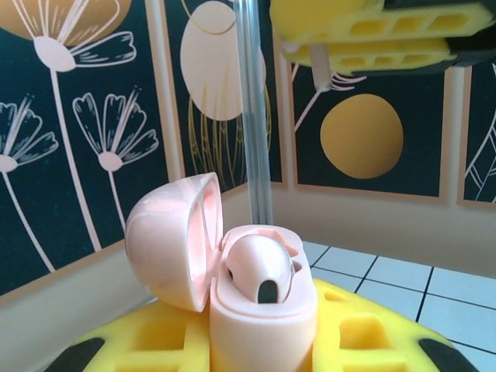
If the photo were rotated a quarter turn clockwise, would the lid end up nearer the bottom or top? top
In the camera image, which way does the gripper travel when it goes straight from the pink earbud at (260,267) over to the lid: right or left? left
